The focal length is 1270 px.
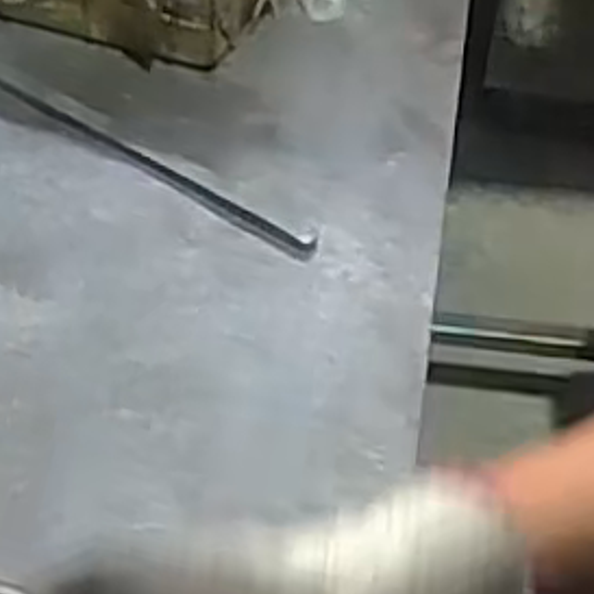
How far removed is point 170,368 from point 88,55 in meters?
0.193

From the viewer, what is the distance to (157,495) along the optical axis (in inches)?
17.85

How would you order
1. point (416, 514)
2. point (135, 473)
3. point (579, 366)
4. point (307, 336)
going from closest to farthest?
point (416, 514), point (135, 473), point (307, 336), point (579, 366)

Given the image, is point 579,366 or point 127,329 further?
point 579,366

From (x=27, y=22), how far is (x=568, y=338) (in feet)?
2.463

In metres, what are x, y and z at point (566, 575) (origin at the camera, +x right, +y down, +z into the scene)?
(0.062, 0.064, 0.300)

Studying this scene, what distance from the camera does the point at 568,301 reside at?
151.9cm

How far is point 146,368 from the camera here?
0.489 meters

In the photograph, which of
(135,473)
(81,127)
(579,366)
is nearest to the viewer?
(135,473)

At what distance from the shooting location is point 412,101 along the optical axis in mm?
597

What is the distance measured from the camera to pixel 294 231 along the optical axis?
534mm

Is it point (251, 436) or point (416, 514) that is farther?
point (251, 436)

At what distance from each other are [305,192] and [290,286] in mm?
51

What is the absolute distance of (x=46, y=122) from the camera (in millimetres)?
576

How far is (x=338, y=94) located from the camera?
23.44 inches

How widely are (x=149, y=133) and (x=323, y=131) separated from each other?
0.079 metres

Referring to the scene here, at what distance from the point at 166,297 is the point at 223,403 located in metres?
0.057

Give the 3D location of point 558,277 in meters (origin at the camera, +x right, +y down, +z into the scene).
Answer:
(0.306, -0.023, 1.526)

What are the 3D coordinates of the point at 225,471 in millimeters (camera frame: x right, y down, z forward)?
(-26, 64, 464)

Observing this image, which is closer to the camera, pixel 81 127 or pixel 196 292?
pixel 196 292

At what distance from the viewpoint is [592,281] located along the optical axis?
4.982 ft

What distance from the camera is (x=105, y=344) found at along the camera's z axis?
49.6cm

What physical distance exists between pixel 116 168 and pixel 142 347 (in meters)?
0.098
